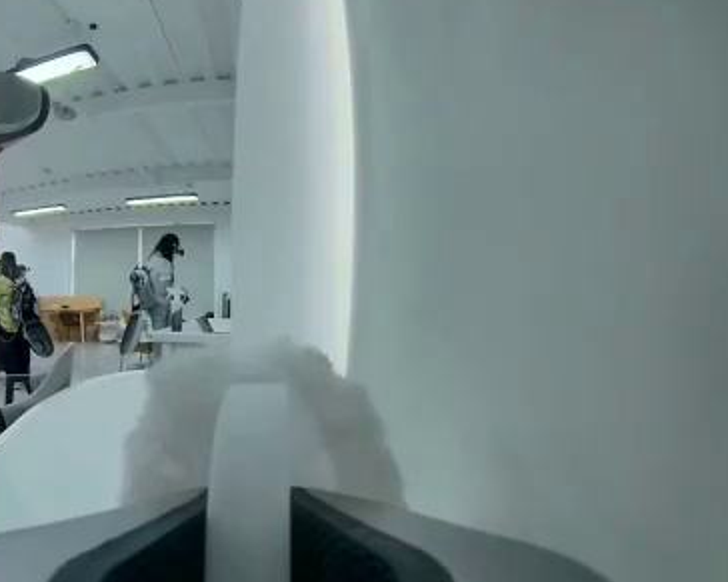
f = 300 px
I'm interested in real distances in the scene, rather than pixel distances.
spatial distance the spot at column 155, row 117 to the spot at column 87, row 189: 7.4 ft
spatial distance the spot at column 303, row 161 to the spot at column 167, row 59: 8.0 ft
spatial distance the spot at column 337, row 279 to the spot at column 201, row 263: 18.3 ft
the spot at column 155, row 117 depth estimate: 7.6 ft
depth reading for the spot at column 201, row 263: 16.8 ft
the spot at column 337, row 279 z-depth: 1.4 ft
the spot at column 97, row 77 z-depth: 5.2 ft
